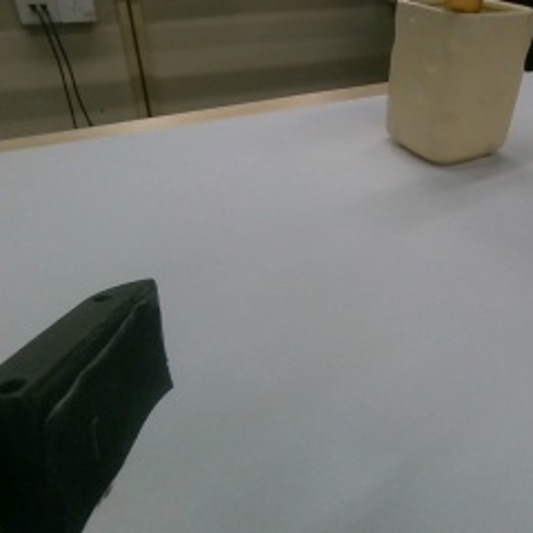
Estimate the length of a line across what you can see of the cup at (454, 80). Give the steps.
Physical span ≈ 9.9 cm
Endpoints: (388, 73), (519, 87)
Span in pixels = √((519 - 388)² + (87 - 73)²) = 132 px
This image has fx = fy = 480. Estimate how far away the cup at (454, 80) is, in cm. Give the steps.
Depth = focal length × physical span / span in pixels = 480 × 9.9 / 132 = 36.0 cm
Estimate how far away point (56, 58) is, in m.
1.22
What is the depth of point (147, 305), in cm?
8.5
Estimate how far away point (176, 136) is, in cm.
40.8
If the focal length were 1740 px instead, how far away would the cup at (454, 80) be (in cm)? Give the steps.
Depth = focal length × physical span / span in pixels = 1740 × 9.9 / 132 = 130.5 cm
